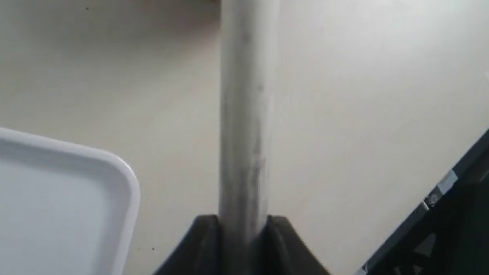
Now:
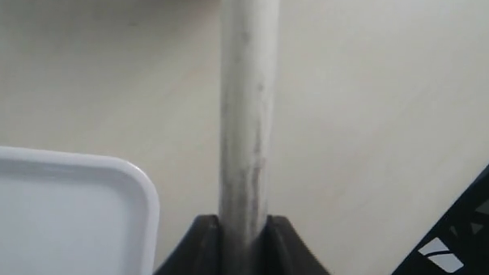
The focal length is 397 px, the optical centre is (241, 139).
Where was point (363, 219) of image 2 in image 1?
[317, 237]
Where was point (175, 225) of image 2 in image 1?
[150, 221]
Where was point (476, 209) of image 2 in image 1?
[415, 250]
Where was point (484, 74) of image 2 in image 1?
[419, 125]
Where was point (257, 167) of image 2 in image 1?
moved
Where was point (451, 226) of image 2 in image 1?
[395, 267]
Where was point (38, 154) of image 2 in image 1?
[39, 140]
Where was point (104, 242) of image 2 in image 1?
[83, 229]
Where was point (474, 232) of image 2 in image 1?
[416, 273]
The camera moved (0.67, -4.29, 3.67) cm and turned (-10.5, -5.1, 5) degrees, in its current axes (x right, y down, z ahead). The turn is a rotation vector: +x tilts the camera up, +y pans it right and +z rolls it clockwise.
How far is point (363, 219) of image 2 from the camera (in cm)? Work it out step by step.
Same point in image 1: (317, 237)
Lens distortion: small
Without the rotation = (317, 237) rotated by (10.5, 5.1, -5) degrees = (357, 155)
Disparity in y = 155 − 219 = -64 px
Pixels from centre = 155 − 139 = 16 px
Depth = (focal length × move down − pixels from centre × move ahead) / disparity = (397 × (-4.29) − 16 × 3.67) / (-64) = (-1703.13 − 58.72) / (-64) = -1761.85 / (-64) = 27.5 cm
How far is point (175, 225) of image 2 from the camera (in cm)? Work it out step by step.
Same point in image 1: (150, 221)
Lens distortion: small
Without the rotation = (150, 221) rotated by (10.5, 5.1, -5) degrees = (192, 152)
Disparity in y = 152 − 225 = -73 px
Pixels from centre = 152 − 139 = 13 px
Depth = (focal length × move down − pixels from centre × move ahead) / disparity = (397 × (-4.29) − 13 × 3.67) / (-73) = (-1703.13 − 47.71) / (-73) = -1750.84 / (-73) = 24.0 cm
